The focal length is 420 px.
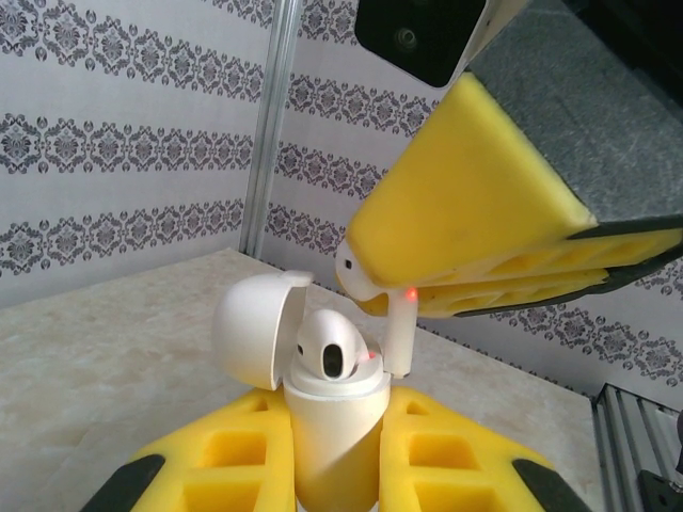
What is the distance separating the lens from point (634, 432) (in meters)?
0.563

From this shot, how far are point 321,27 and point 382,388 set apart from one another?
84.4cm

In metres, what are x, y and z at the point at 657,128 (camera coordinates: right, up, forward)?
(0.058, 0.024, 0.075)

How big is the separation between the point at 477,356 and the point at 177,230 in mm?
566

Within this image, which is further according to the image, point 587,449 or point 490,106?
point 587,449

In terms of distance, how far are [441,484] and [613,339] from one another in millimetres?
743

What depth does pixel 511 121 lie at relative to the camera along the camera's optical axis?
0.236 feet

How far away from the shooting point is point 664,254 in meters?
0.097

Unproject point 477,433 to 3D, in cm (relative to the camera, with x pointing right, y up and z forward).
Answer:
(2.4, -2.9, 7.0)

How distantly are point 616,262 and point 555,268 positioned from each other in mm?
16

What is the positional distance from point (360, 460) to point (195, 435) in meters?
0.029

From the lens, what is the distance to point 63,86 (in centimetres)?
52.2

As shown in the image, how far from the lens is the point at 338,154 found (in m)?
0.821

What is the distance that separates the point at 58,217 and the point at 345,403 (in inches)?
24.79

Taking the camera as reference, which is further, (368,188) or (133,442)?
(368,188)

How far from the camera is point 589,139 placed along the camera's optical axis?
72mm

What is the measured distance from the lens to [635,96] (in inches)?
3.04

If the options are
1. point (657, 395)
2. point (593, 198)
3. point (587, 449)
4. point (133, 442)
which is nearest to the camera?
point (593, 198)

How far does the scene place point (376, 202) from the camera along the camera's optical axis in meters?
0.081

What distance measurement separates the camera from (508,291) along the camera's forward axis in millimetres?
99

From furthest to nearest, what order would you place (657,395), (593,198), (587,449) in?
(657,395) > (587,449) > (593,198)

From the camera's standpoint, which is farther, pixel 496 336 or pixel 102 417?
pixel 496 336

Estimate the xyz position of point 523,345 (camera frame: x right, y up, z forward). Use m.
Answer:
(0.328, -0.148, 0.724)
